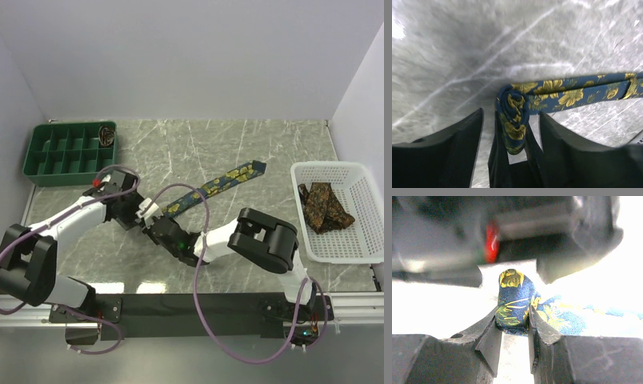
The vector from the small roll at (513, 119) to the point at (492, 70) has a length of 5.8 cm.
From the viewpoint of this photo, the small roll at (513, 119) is 14.6 cm away.
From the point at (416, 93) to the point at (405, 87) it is 1.0 cm.
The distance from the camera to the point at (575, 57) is 20.0 cm.
